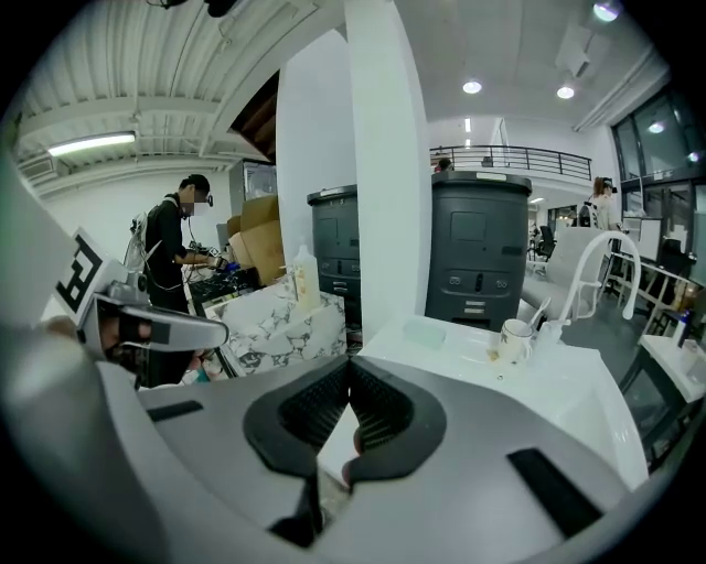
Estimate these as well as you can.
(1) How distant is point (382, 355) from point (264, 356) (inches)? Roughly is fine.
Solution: 13 in
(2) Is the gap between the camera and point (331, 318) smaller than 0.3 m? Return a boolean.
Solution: false
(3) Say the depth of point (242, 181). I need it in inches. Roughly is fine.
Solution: 60 in
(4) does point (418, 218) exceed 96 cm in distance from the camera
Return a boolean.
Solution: false
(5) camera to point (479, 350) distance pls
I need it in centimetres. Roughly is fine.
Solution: 36 cm
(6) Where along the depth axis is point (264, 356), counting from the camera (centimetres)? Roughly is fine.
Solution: 42 cm
